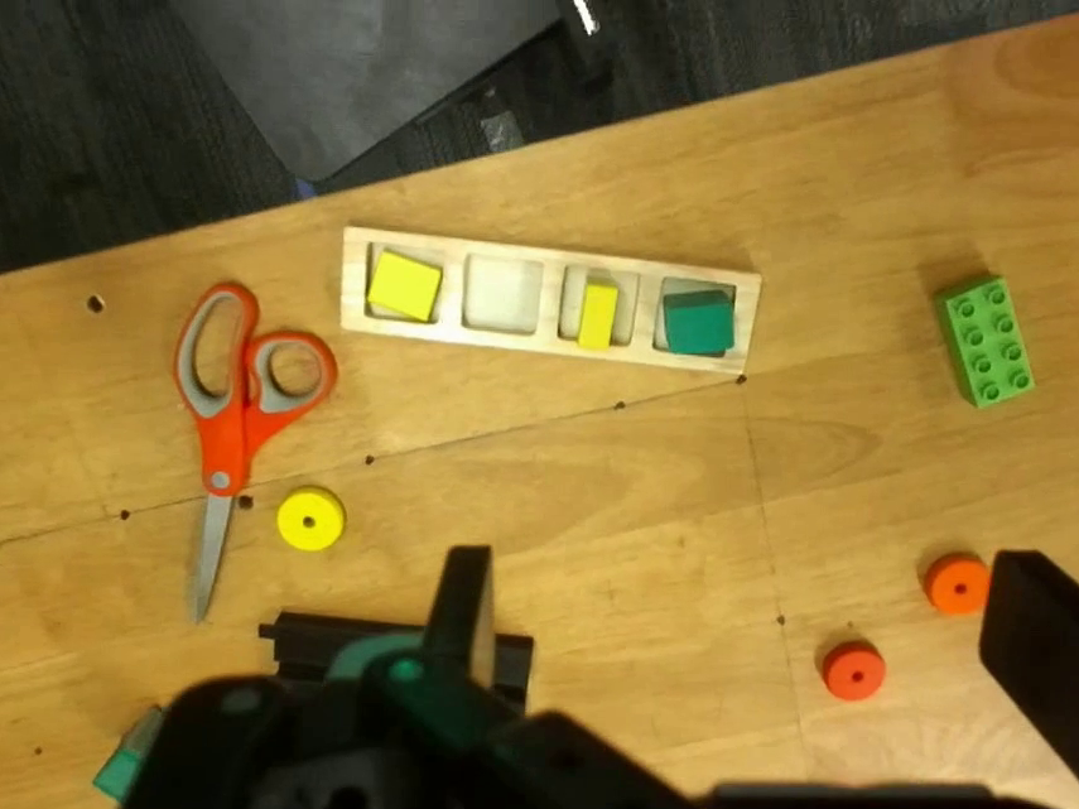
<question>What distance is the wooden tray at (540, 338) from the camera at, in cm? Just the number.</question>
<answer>48.8</answer>
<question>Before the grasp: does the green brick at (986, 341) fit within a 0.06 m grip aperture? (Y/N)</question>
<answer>Y</answer>
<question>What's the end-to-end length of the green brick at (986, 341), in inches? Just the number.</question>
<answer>2.7</answer>
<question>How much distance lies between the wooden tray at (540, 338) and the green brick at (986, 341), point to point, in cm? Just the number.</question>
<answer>23.4</answer>
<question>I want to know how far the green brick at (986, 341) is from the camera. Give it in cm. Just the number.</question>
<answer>48.6</answer>
